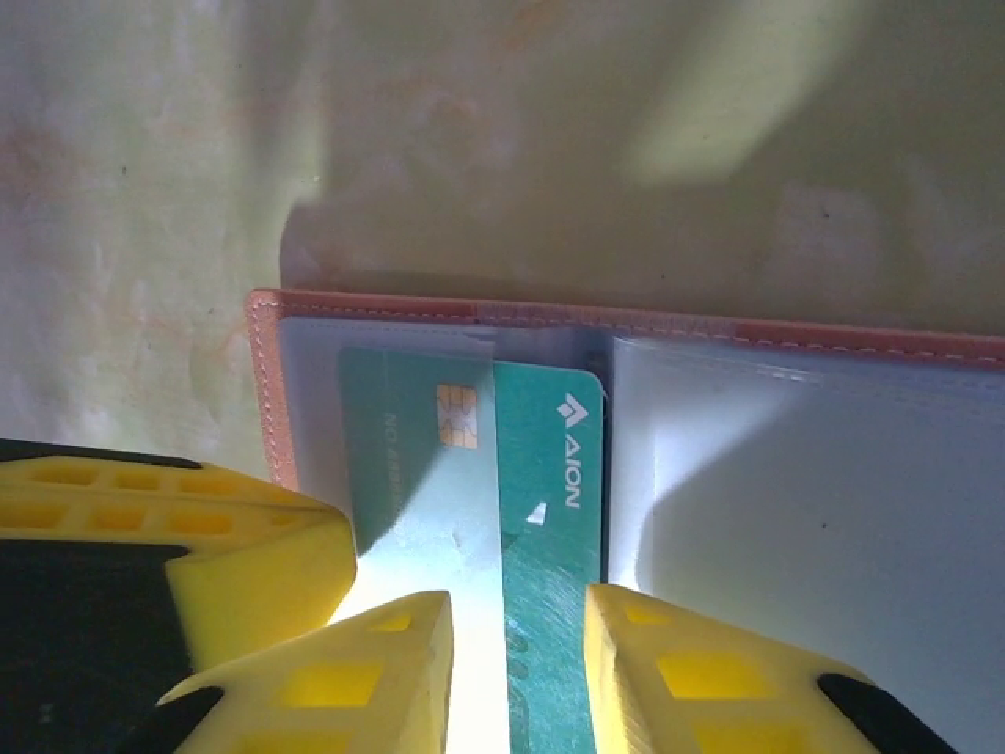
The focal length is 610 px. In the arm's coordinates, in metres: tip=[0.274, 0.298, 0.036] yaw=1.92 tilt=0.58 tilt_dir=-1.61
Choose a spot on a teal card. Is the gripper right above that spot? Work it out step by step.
Teal card: pixel (550, 503)
Spot straight below the gripper: (564, 570)
Gap right in the image ≈ -0.002 m
Gap up in the image ≈ 0.011 m
Image right, in the arm's axes = (cos(yaw), sin(yaw)) = (cos(1.92), sin(1.92)) = (-0.342, 0.940)
Image up, in the arm's axes = (-sin(yaw), cos(yaw)) = (-0.940, -0.342)
Move = gap right · image right + gap up · image up = -0.002 · (-0.342, 0.940) + 0.011 · (-0.940, -0.342) = (-0.010, -0.006) m
Goal = tip + move = (0.274, 0.298) + (-0.010, -0.006) = (0.264, 0.292) m
Length of the move = √((-0.010)² + (-0.006)²) = 0.012 m
Lined up (within 0.02 m)? 0.012 < 0.02, so yes
